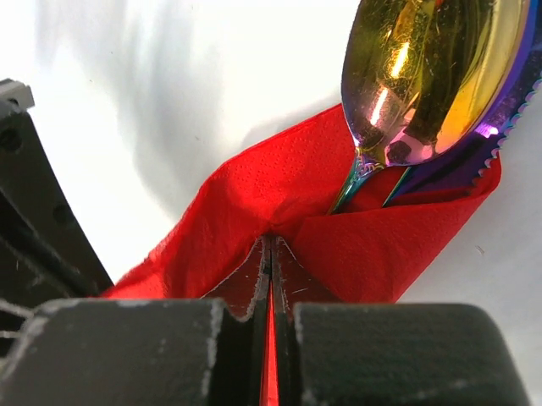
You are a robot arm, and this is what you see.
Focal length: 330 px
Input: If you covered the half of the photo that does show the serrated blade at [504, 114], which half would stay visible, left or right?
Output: left
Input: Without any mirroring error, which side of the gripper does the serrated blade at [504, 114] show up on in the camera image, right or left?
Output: right
